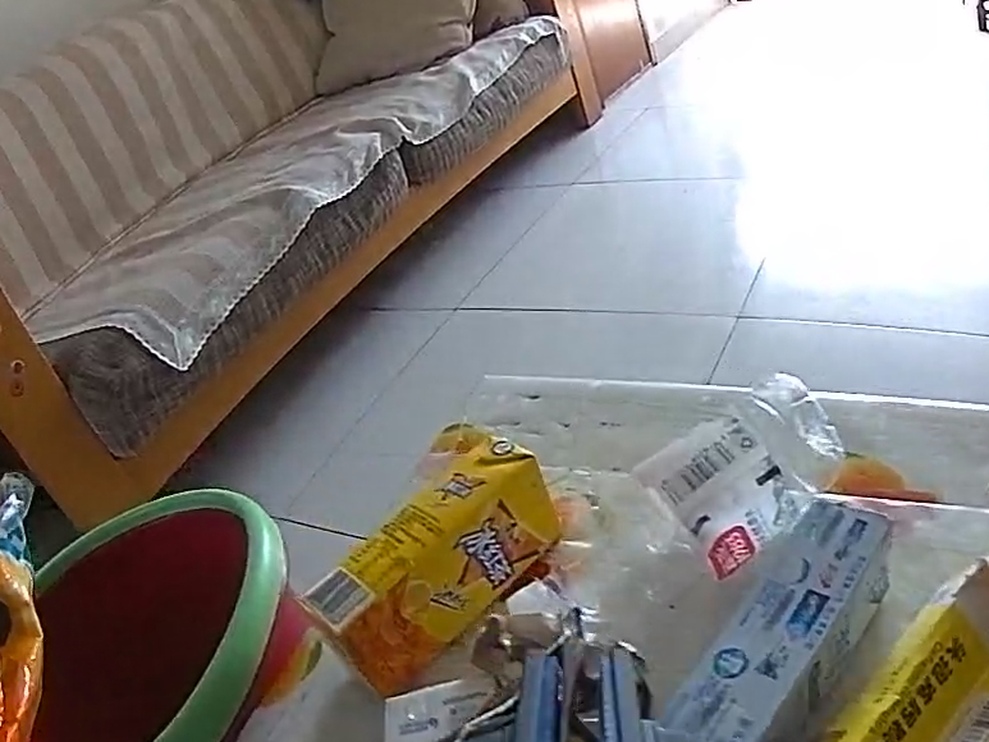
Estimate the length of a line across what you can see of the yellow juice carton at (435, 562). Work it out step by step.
True size ≈ 13.2 cm
Edges: (341, 657), (538, 461)
Apparent size = √((538 − 341)² + (657 − 461)²) = 278 px
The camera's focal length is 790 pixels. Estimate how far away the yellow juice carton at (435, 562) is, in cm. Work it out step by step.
Distance from the camera = focal length × true size ÷ apparent size = 790 × 13.2 ÷ 278 = 37.5 cm
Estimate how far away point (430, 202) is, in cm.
164.8
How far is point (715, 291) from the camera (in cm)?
138.4
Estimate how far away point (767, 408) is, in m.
0.348
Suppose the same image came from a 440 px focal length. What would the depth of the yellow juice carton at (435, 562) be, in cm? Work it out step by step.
Distance from the camera = focal length × true size ÷ apparent size = 440 × 13.2 ÷ 278 = 20.9 cm
